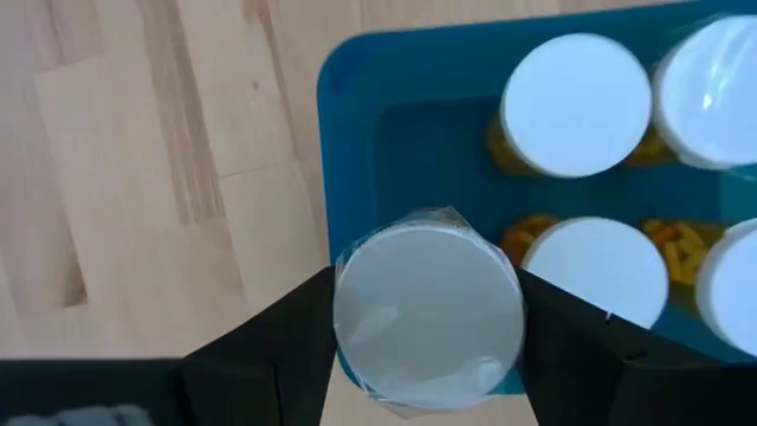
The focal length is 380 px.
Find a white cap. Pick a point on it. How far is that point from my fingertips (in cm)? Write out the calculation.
Where the fingertips would meet: pixel (417, 280), depth ≈ 10.9 cm
White cap: pixel (576, 98), depth ≈ 11.9 cm
Forward = object depth - fingertip depth = 11.9 - 10.9 = 1.0 cm
Right of the fingertips ≈ 5.1 cm
Down from the fingertips ≈ -5.5 cm
Straight-line distance = sqrt(forward^2 + right^2 + down^2) = sqrt(1.0^2 + 5.1^2 + (-5.5)^2) = 7.6 cm
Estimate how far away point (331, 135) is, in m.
0.135
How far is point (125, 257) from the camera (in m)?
0.213
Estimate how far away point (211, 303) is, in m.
0.210
